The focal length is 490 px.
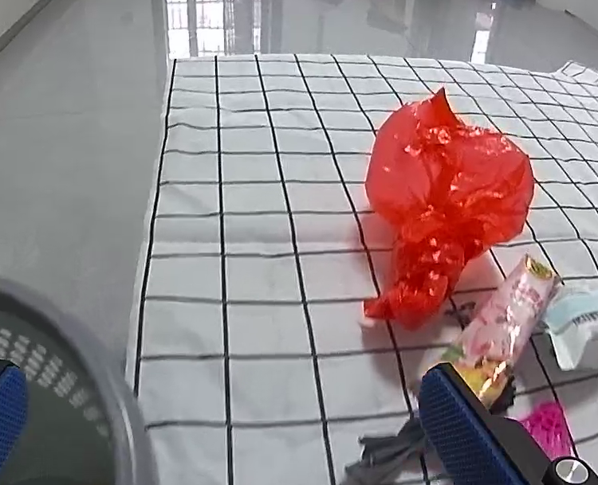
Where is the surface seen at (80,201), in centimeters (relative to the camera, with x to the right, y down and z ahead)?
(-49.1, -9.1, 102.2)

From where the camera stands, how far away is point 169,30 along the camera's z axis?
183.7 centimetres

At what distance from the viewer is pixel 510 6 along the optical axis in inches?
107.89

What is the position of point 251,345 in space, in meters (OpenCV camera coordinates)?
(-0.025, 0.056, 0.262)

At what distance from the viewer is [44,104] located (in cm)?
133.2

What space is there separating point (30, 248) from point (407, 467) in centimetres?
91.9

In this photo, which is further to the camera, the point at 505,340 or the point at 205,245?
the point at 205,245

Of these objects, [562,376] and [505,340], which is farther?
[562,376]

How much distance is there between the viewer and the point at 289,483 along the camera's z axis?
208 millimetres

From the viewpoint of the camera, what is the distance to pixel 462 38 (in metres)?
2.08

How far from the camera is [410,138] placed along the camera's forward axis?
0.970ft

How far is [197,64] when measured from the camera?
522mm

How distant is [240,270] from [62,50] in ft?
5.84

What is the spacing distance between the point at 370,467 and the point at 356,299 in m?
0.11

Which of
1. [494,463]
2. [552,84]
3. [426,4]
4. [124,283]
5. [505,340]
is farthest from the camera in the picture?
[426,4]

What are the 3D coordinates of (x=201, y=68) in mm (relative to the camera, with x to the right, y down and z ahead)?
(-106, -196, 515)

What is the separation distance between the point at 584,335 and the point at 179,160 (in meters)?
0.32

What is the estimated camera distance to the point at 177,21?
1.92 metres

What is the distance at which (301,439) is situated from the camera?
22.6 cm

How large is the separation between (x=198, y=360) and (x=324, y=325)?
7.4cm

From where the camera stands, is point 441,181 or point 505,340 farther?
point 441,181

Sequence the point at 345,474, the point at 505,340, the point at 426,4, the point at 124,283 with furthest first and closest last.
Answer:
1. the point at 426,4
2. the point at 124,283
3. the point at 505,340
4. the point at 345,474

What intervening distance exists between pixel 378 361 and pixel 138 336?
133 mm
